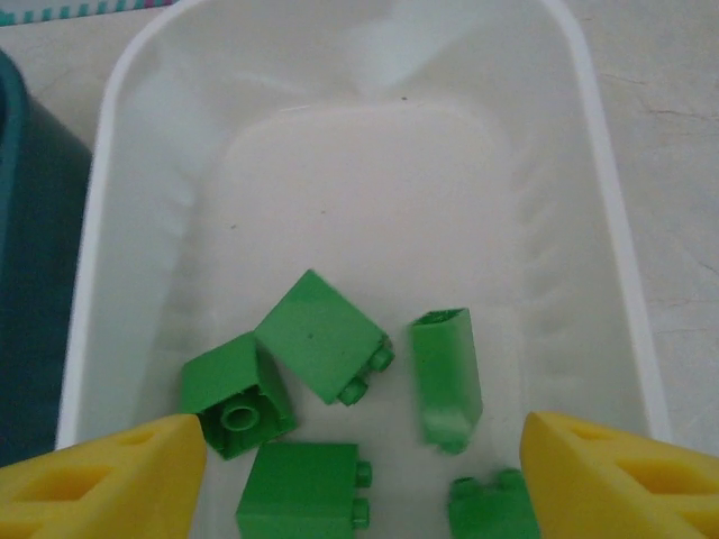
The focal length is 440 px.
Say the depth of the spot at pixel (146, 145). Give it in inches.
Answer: Around 6.5 inches.
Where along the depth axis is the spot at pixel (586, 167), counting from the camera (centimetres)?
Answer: Around 13.5 centimetres.
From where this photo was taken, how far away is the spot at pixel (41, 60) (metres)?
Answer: Around 0.255 metres.
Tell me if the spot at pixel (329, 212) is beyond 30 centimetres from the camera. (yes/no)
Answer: No.
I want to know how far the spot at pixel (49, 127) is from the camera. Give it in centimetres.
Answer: Around 18.0 centimetres.
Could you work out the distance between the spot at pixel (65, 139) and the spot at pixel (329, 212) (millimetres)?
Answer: Around 119 millimetres.
